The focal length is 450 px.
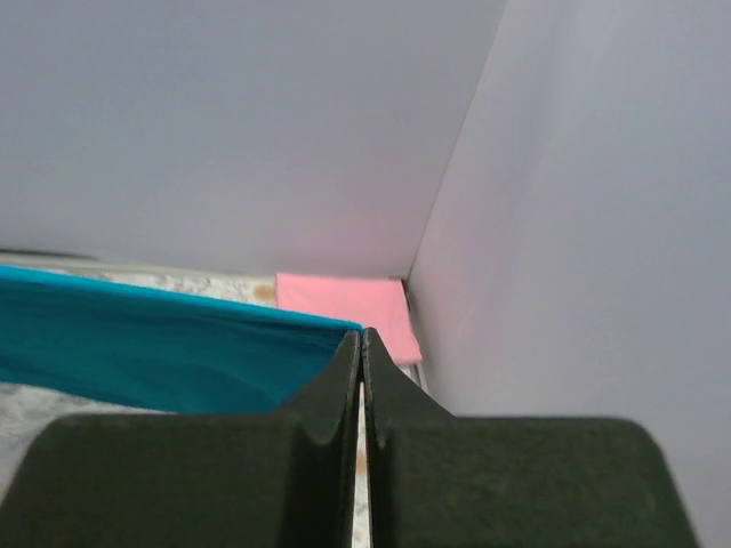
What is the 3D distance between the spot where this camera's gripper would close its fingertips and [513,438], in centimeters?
11.7

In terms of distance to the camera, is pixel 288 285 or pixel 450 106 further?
pixel 288 285

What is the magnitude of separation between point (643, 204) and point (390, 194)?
1.557 ft

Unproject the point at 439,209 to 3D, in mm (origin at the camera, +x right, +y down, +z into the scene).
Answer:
(131, -125, 805)

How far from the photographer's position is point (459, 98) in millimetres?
699

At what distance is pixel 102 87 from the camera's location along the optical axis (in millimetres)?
632

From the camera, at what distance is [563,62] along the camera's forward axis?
49.5cm

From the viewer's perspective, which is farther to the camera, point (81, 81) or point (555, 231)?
point (81, 81)

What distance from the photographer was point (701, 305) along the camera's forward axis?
32.8 centimetres

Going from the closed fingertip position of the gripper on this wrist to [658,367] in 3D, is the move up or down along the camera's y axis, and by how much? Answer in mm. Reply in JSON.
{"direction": "down", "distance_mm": 52}

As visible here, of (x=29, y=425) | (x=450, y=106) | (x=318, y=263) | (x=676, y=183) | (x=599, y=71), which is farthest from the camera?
(x=318, y=263)

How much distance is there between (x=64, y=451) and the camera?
0.106 ft

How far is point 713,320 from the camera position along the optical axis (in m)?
0.32

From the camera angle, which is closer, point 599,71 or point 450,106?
point 599,71

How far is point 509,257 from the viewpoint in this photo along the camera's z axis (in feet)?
1.89

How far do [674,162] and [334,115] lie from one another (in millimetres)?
479

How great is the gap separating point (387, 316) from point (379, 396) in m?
0.73

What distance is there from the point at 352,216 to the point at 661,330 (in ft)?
1.84

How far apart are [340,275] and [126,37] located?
529mm

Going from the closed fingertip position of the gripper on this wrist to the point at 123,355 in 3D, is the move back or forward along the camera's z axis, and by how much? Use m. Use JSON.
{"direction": "forward", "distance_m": 0.038}

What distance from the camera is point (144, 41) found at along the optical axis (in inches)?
23.56

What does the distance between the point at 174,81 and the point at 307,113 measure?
194mm

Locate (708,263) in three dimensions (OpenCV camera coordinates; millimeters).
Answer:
(251, -12, 325)

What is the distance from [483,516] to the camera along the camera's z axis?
0.097 feet

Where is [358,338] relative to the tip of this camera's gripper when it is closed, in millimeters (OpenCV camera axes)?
(-1, -2, -18)

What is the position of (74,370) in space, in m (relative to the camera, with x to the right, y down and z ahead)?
(-0.122, 0.038, 0.186)

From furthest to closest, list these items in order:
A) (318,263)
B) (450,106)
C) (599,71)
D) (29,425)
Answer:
(318,263) > (450,106) > (29,425) > (599,71)
